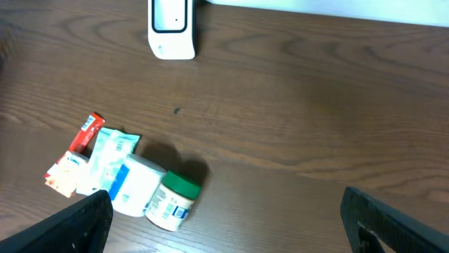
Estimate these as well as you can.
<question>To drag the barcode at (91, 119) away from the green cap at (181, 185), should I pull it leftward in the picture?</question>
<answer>yes</answer>
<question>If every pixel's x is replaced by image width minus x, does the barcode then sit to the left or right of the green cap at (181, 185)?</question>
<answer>right</answer>
